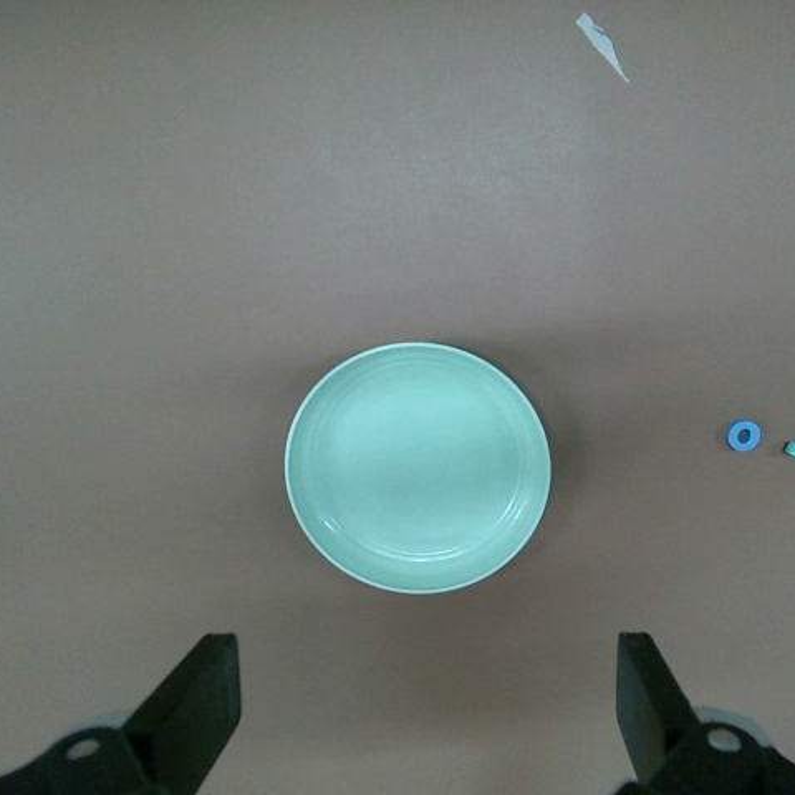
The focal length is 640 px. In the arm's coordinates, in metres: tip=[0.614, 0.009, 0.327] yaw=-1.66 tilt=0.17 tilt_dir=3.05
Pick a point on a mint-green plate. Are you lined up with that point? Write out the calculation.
Mint-green plate: at (419, 454)
Spot straight below the gripper: (456, 374)
Gap right in the picture: about -0.030 m
Gap up in the picture: about -0.062 m
Picture right, in the arm's axes = (cos(yaw), sin(yaw)) = (cos(-1.66), sin(-1.66)) = (-0.089, -0.996)
Picture up, in the arm's axes = (-sin(yaw), cos(yaw)) = (0.996, -0.089)
Move = gap right * picture right + gap up * picture up = -0.030 * (-0.089, -0.996) + (-0.062) * (0.996, -0.089) = (-0.059, 0.035) m
Goal = tip + move = (0.614, 0.009) + (-0.059, 0.035) = (0.555, 0.044) m
Distance to move = sqrt((-0.059)^2 + 0.035^2) = 0.069 m
Lined up (within 0.02 m)? 0.069 >= 0.02, so no
